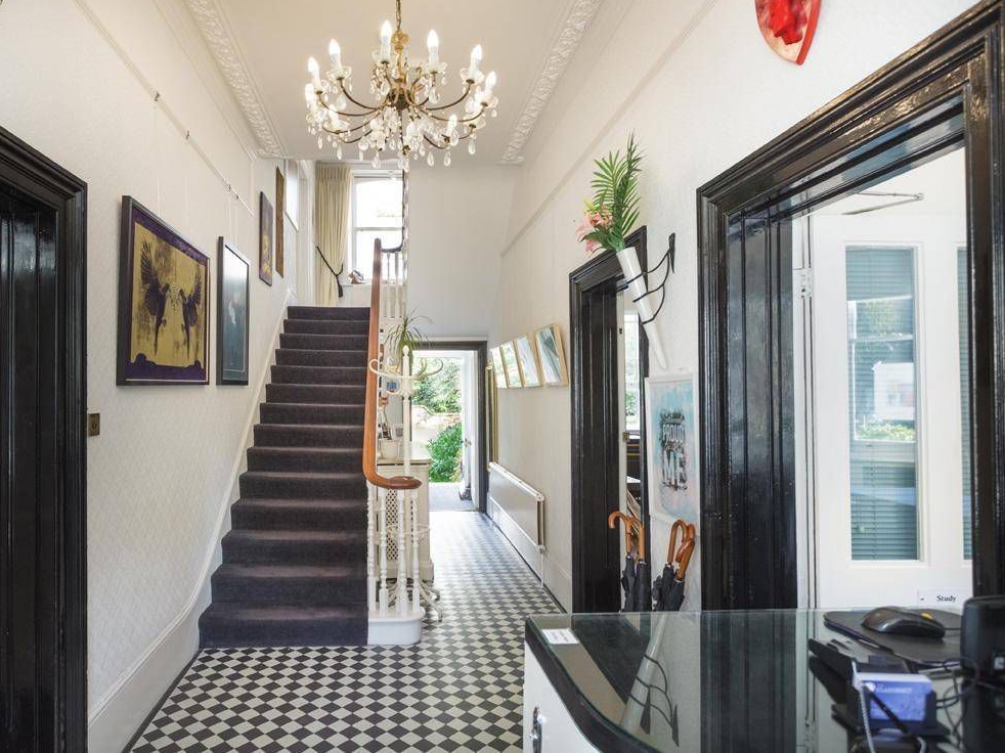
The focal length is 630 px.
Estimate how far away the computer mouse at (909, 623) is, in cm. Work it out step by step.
Endpoints: (863, 617), (946, 629)
Real size: about 17.3 cm
Size in the image = sqrt((946 - 863)^2 + (629 - 617)^2) = 84 px
Distance = focal length * real size / size in the image = 630 * 17.3 / 84 = 129.8 cm
